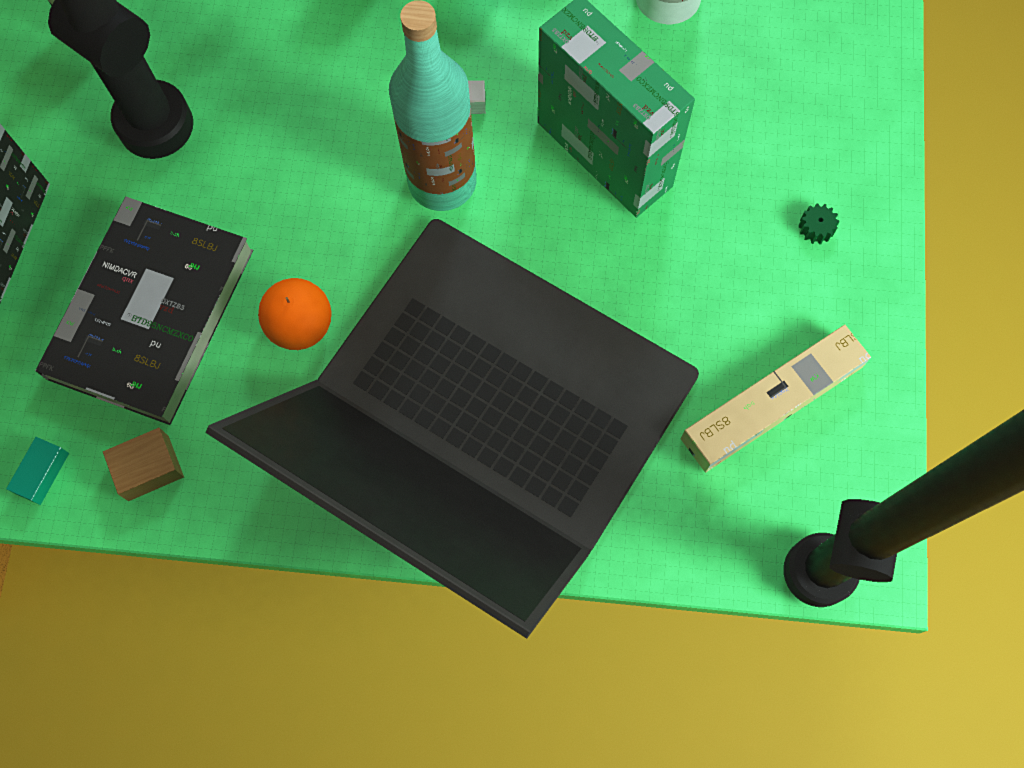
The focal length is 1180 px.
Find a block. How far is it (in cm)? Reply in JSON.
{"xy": [37, 470], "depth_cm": 117.9}
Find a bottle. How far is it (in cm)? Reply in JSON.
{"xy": [432, 115], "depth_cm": 110.3}
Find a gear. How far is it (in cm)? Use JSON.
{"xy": [818, 223], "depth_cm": 125.4}
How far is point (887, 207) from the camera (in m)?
1.281
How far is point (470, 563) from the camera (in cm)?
102.4
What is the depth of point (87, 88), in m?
1.339
